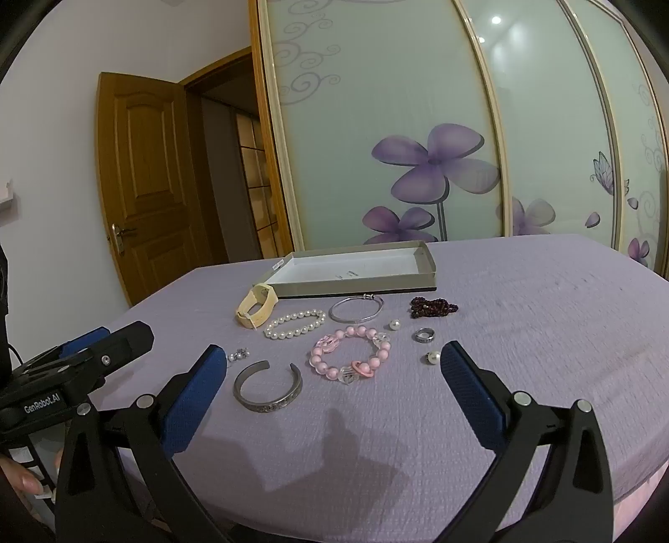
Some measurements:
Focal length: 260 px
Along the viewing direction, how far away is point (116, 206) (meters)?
The camera is 1.015 m from point (116, 206).
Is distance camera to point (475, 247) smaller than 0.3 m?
no
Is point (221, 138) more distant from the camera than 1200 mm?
yes
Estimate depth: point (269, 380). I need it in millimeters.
The camera is 231 mm from point (269, 380).
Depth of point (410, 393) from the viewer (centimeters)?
18.8 cm from the camera.
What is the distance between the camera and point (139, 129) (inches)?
Looks like 42.9 in.
